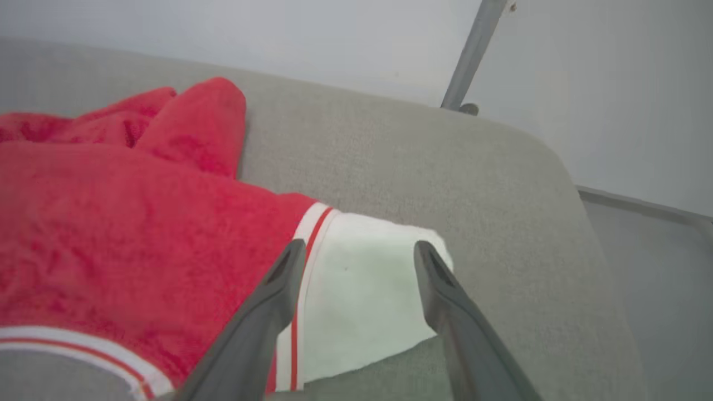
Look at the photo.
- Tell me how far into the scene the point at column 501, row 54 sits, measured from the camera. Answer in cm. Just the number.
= 47.9
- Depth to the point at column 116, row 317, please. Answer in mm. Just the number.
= 158
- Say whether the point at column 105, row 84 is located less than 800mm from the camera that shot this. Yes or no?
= Yes
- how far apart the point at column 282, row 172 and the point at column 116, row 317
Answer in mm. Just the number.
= 156
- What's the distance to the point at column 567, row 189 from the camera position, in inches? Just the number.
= 11.4
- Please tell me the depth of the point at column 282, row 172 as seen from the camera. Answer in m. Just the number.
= 0.257
